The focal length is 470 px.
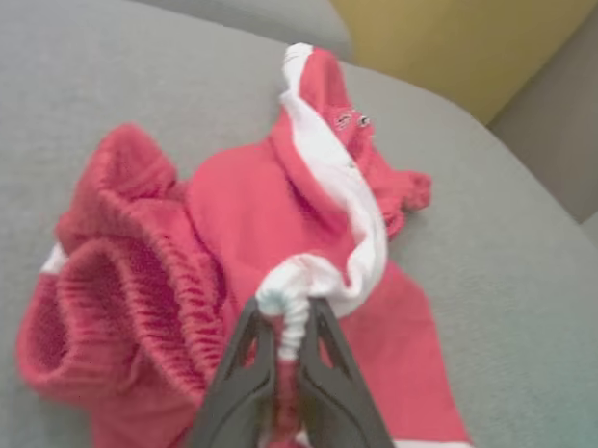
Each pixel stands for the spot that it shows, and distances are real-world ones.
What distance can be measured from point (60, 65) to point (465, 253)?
0.280m

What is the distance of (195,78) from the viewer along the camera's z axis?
0.302 metres

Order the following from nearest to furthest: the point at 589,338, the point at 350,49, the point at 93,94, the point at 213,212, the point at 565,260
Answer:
1. the point at 213,212
2. the point at 93,94
3. the point at 589,338
4. the point at 565,260
5. the point at 350,49

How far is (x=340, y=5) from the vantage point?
759 millimetres

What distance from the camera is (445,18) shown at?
0.699 meters

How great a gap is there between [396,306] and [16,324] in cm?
15.3

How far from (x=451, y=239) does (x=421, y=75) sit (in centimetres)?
48.9

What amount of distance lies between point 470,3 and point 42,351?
28.84 inches

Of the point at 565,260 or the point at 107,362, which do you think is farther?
the point at 565,260

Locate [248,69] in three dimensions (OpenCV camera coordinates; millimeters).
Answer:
(-36, -111, 353)

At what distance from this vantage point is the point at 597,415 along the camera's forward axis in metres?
0.305

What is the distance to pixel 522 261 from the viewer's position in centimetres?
39.5

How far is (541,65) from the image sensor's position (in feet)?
2.693

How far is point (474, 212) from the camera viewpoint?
15.82 inches

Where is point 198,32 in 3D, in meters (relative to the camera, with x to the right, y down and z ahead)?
(-0.073, -0.140, 0.357)

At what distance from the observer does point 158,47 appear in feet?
1.008

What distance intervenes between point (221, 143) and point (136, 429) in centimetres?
17.1

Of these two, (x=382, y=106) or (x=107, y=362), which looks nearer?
(x=107, y=362)

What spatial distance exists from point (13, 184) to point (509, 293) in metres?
0.318

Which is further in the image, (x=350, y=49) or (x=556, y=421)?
(x=350, y=49)

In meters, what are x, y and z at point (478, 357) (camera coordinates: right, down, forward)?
(0.105, 0.078, 0.271)

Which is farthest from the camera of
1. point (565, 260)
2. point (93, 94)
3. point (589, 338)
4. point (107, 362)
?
point (565, 260)

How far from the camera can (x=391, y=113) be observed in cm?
45.7
